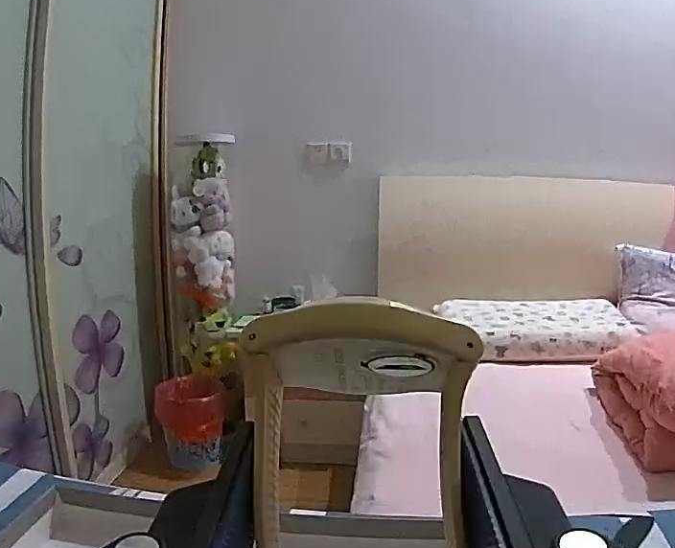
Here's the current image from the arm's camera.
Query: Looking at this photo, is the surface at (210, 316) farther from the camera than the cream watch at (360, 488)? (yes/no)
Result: Yes
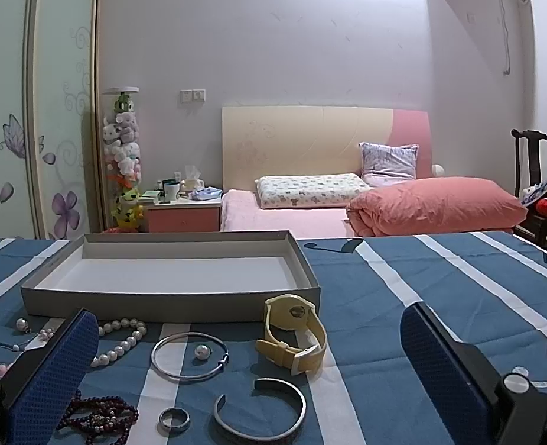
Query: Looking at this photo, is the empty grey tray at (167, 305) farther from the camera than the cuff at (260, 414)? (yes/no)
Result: Yes
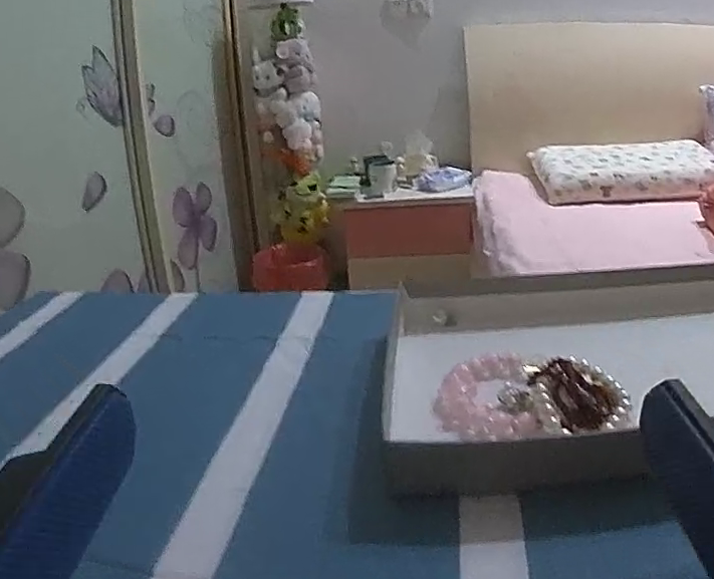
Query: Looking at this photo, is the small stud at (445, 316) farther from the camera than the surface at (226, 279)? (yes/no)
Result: No
